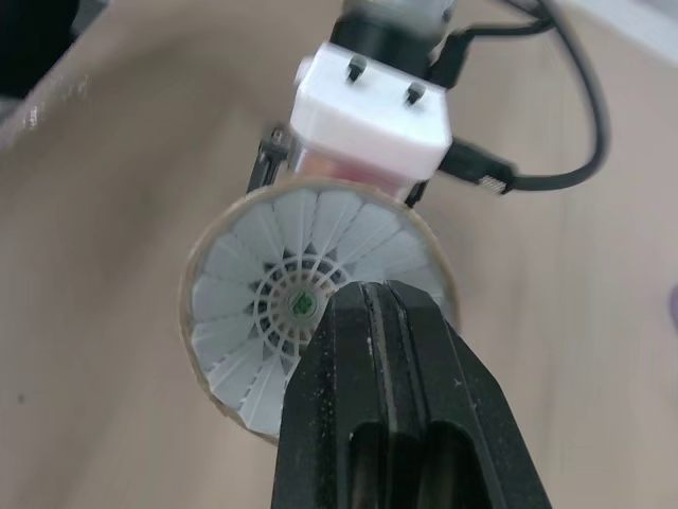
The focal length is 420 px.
real distance the seated shuttlecock at [254, 308] to the spot at pixel [15, 296] ... 0.16 m
depth of the seated shuttlecock at [254, 308] ... 0.11 m
closer: the spot at pixel [341, 263] or the spot at pixel [453, 369] ... the spot at pixel [453, 369]
depth of the spot at pixel [127, 59] ... 0.26 m
3D distance between the spot at pixel [378, 54] and the spot at pixel [300, 234] ... 0.10 m
sensor-to-spot at pixel [15, 296] distance ... 0.19 m
the spot at pixel [343, 353] depth value ... 0.06 m
